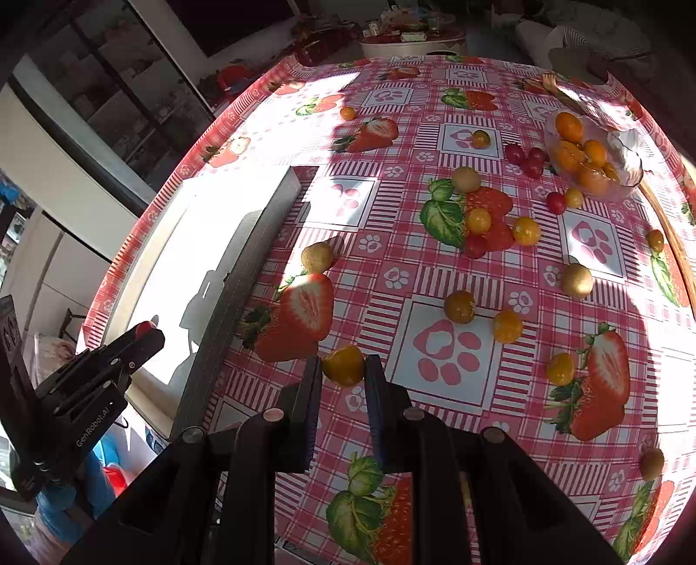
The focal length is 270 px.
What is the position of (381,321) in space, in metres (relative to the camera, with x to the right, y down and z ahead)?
(0.029, 0.018, 0.191)

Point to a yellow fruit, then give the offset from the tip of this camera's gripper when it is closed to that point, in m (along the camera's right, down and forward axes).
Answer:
(344,365), offset (0.000, -0.006, -0.013)

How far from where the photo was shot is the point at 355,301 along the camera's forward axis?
0.668 ft

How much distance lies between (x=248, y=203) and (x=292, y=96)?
339 mm

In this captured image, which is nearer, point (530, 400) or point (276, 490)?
point (530, 400)

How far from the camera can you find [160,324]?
0.854 feet

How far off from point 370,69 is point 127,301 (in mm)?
614

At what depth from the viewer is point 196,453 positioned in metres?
0.06

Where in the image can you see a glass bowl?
(627,152)

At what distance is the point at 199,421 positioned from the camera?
195 mm

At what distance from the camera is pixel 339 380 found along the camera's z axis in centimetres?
11.9

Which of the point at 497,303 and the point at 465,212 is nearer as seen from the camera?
the point at 497,303

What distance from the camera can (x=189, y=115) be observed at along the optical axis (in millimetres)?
1437

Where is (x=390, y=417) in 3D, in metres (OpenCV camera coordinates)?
(0.015, 0.036, 0.074)

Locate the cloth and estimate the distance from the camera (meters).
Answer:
[396, 243], 0.214 meters

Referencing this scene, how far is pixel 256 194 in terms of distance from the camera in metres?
0.30

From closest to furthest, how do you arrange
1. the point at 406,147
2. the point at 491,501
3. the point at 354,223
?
1. the point at 491,501
2. the point at 354,223
3. the point at 406,147

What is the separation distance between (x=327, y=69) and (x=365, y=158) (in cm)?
44.4

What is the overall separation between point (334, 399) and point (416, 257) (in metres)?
0.12

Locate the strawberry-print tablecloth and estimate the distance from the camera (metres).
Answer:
[440,348], 0.169 metres

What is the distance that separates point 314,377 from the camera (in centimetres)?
9.8
